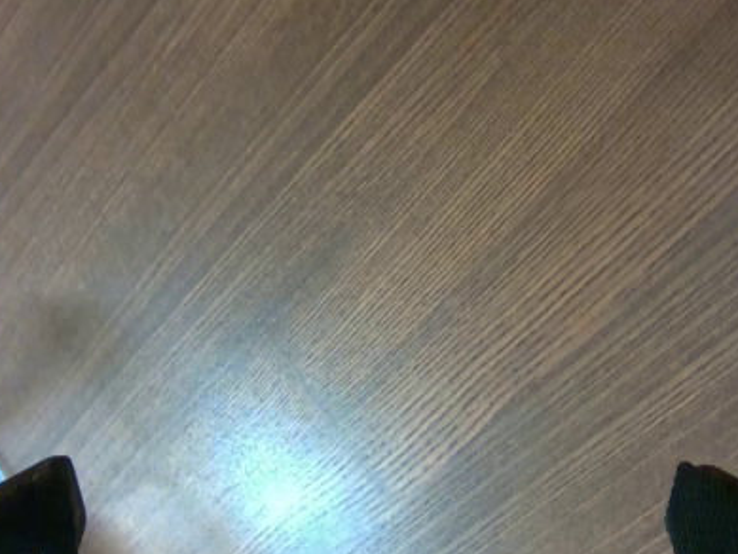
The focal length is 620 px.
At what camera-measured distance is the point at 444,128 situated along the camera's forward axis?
10.23 inches

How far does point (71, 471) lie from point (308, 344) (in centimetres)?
19.9

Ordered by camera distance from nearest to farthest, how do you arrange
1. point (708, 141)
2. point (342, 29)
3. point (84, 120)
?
point (708, 141), point (342, 29), point (84, 120)

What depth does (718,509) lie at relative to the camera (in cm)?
8.2

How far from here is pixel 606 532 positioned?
0.802ft

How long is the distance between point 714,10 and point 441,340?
16.5 centimetres

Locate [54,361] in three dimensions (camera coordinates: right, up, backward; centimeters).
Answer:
(-17.7, -4.8, -35.3)

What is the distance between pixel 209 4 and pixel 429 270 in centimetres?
17.1

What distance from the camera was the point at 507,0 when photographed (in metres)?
0.247

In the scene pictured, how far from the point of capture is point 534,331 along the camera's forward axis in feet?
0.823

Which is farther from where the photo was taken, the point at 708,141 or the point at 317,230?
the point at 317,230

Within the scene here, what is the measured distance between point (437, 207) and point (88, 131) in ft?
0.657

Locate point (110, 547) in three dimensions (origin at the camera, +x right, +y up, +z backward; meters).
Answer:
(-0.142, -0.149, -0.345)

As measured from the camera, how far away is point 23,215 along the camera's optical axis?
0.356 metres

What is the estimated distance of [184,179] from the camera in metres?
0.312

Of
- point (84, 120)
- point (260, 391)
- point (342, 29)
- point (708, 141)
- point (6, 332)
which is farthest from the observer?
point (6, 332)

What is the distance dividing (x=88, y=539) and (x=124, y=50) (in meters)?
0.269

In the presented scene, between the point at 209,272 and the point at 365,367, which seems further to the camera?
the point at 209,272

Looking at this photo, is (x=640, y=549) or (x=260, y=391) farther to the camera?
(x=260, y=391)

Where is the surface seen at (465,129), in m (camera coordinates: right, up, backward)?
(0.041, 0.062, -0.257)

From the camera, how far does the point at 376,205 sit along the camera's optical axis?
0.274 m

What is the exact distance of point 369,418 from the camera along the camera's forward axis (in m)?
0.281

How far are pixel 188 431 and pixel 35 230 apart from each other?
14.7cm
